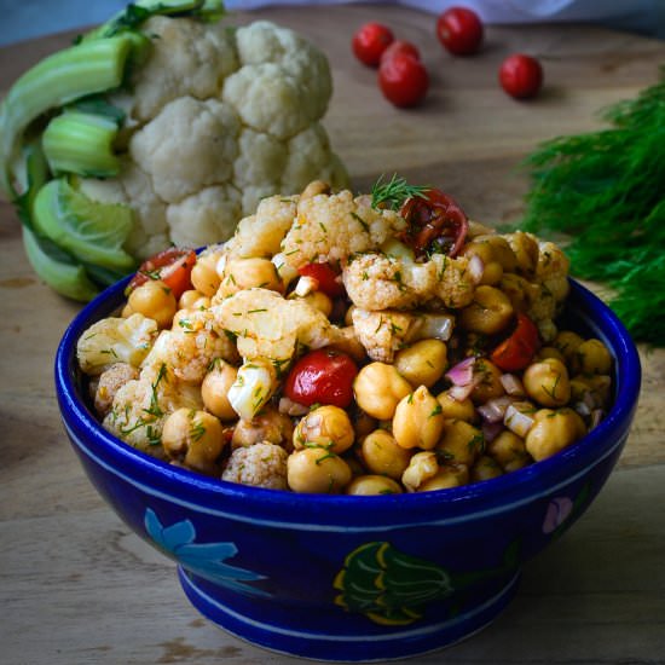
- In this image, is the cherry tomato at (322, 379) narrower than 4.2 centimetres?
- yes
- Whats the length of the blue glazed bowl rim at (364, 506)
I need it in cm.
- I'd put the blue glazed bowl rim at (364, 506) at 11.8 centimetres.
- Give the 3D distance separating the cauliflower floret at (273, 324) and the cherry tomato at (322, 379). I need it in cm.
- 1.8 centimetres
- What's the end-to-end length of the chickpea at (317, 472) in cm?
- Estimated 1.4 centimetres.
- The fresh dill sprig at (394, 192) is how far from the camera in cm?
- Around 41.2 centimetres.
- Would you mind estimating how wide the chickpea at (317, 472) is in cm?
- I'd put it at 1.0 centimetres.
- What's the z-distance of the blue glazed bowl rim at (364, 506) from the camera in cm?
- 34.8 centimetres, roughly.
